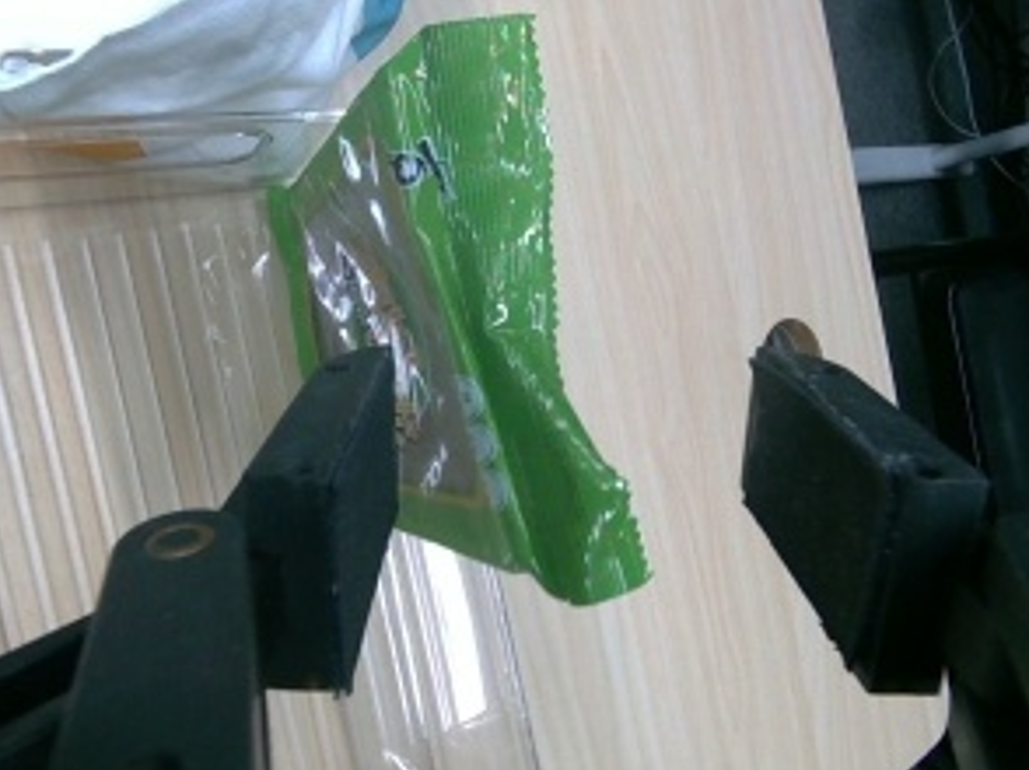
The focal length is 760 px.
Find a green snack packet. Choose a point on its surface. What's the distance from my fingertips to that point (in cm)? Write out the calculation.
Where the fingertips would meet: pixel (566, 400), depth ≈ 11.2 cm
Green snack packet: pixel (411, 211), depth ≈ 14.9 cm
Ahead = object depth − fingertip depth = 14.9 − 11.2 = 3.7 cm
Right of the fingertips ≈ -2.7 cm
Down from the fingertips ≈ -3.5 cm
Distance = √(ahead² + right² + down²) = √(3.7² + (-2.7)² + (-3.5)²) = 5.8 cm
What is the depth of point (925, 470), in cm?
7.0
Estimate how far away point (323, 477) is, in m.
0.070
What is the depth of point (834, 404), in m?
0.082
